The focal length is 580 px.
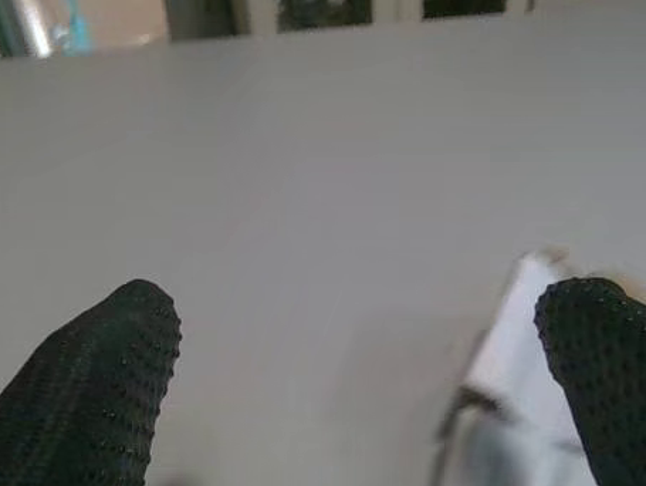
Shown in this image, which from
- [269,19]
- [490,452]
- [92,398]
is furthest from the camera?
[269,19]

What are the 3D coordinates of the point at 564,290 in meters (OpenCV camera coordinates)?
(0.039, 0.008, 0.094)

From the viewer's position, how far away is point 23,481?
5.6 cm

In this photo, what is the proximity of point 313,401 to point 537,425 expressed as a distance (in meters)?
0.064

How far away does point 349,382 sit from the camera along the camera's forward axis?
0.177 meters

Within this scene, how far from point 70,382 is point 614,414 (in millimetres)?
72

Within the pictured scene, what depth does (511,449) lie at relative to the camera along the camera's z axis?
0.449ft

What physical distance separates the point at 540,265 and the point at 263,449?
9.7 centimetres

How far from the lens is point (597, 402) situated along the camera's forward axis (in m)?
0.085

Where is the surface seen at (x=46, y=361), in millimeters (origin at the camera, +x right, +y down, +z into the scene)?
(-35, 15, 71)

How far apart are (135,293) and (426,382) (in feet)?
0.357

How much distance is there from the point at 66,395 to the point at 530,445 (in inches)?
4.36

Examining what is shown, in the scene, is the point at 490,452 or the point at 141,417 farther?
the point at 490,452

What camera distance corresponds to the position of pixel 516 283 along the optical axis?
0.165 metres

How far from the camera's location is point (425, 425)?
16.2 centimetres

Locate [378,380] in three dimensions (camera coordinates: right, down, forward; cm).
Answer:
(1.7, 4.2, 17.7)

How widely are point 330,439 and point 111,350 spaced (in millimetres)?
98

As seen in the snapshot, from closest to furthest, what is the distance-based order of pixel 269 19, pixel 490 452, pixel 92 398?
1. pixel 92 398
2. pixel 490 452
3. pixel 269 19

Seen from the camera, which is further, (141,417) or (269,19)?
(269,19)

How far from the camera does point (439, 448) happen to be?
0.156 meters

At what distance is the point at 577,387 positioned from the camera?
0.298 feet

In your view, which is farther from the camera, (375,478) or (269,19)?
(269,19)

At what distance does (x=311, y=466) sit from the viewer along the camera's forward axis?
0.153 meters
